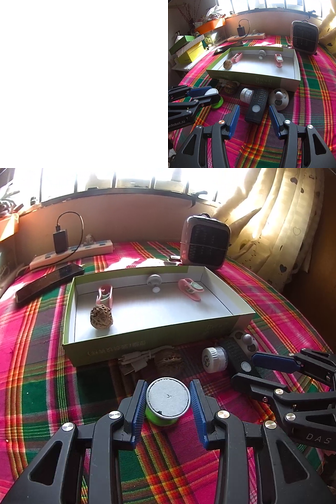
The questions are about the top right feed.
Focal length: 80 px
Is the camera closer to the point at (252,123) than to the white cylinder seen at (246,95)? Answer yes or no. yes
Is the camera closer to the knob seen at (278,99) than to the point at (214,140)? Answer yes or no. no
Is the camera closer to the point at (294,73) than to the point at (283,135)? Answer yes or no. no
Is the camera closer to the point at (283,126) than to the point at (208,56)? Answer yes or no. yes
